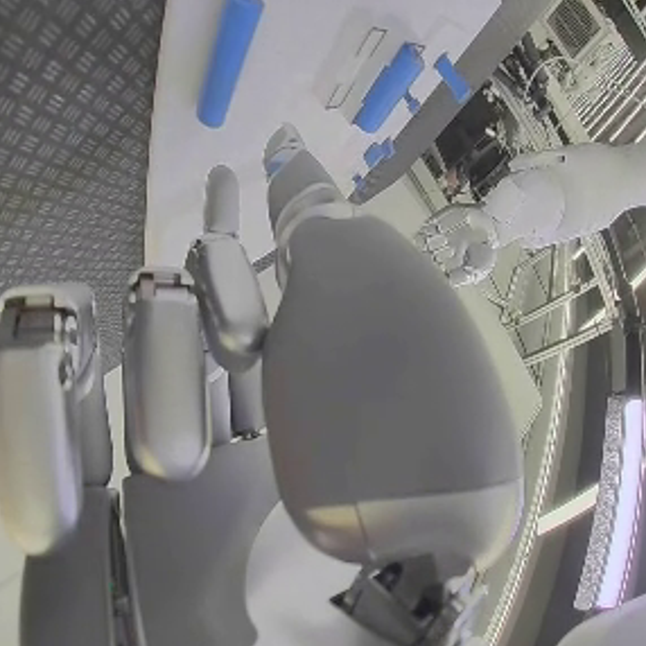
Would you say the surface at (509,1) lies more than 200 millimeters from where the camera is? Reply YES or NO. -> YES.
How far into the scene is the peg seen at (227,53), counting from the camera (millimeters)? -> Roughly 88 millimeters.
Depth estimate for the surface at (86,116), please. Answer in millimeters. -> Roughly 81 millimeters.
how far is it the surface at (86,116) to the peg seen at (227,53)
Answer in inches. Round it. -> Roughly 2 inches.
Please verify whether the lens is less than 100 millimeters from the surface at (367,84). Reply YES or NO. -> NO.
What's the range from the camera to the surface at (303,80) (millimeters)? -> Roughly 157 millimeters.
